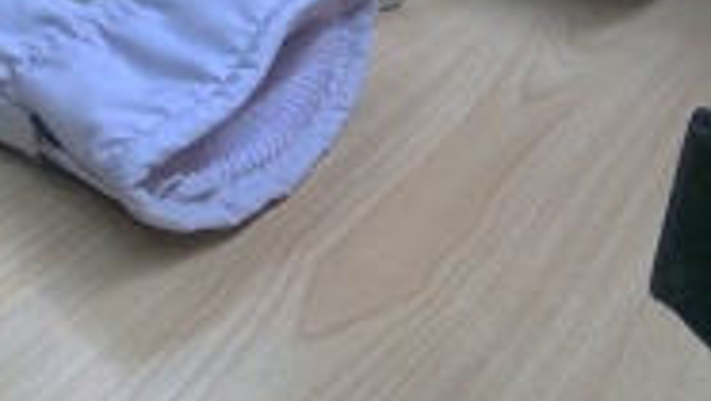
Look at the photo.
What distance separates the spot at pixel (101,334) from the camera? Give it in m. 0.17 meters, roughly.
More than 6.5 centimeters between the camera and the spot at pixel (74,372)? Yes.
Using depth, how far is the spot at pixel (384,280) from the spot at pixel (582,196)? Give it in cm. Roughly 7 centimeters.
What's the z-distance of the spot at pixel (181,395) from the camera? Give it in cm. I'd say 16 centimeters.
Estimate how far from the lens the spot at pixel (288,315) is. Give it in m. 0.18 meters, roughly.
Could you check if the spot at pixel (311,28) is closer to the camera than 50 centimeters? Yes.
